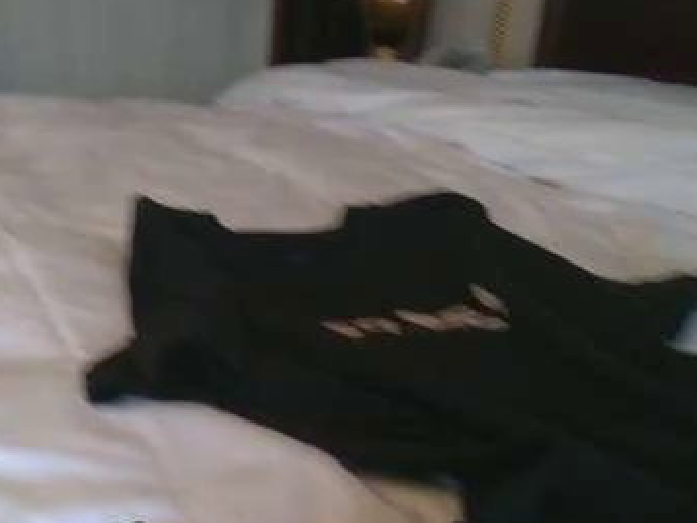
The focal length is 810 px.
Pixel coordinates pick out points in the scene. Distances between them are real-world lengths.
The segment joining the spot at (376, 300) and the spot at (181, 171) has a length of 44.0 cm.
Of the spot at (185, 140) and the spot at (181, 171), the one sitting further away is the spot at (185, 140).
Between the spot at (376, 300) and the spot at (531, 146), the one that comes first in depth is the spot at (376, 300).
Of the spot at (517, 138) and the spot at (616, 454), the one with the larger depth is the spot at (517, 138).
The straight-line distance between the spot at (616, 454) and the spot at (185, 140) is 89.5 cm.
